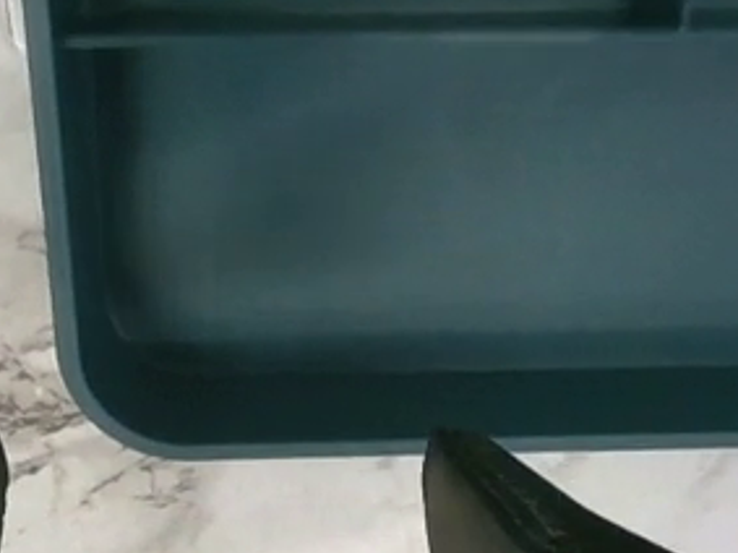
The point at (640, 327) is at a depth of 0.223 metres.
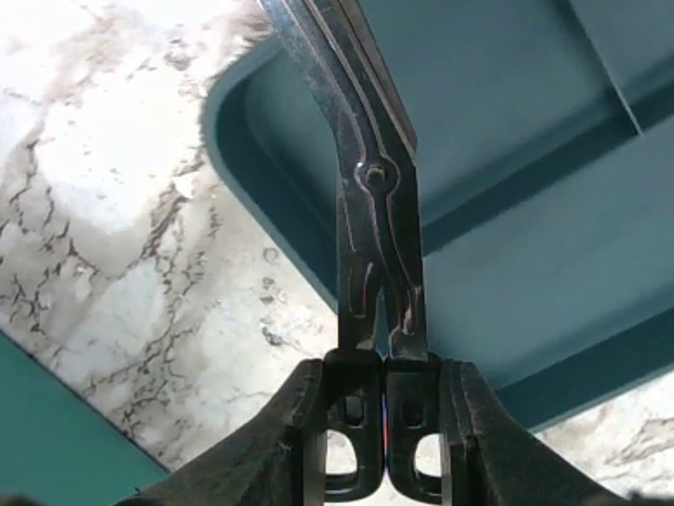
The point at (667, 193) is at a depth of 0.214 metres.
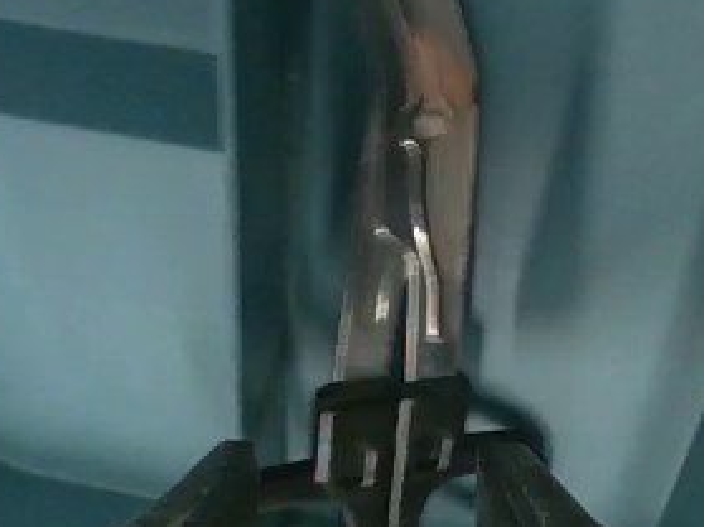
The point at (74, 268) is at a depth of 0.176 metres.
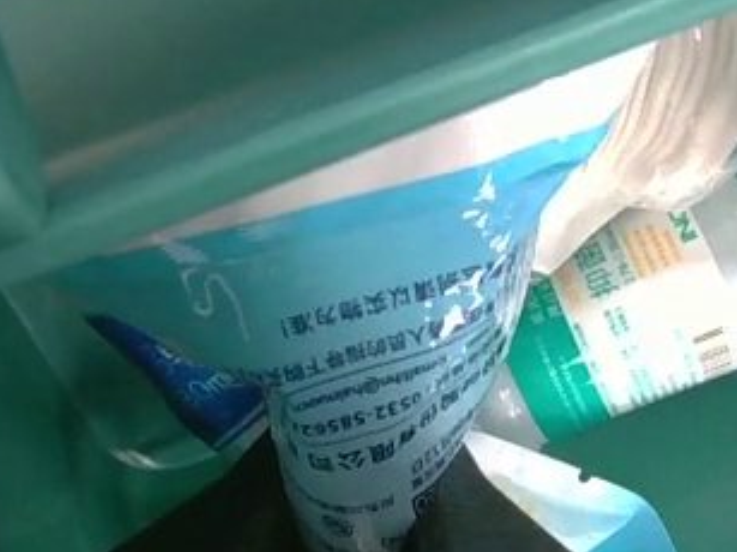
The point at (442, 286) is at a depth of 0.084 metres.
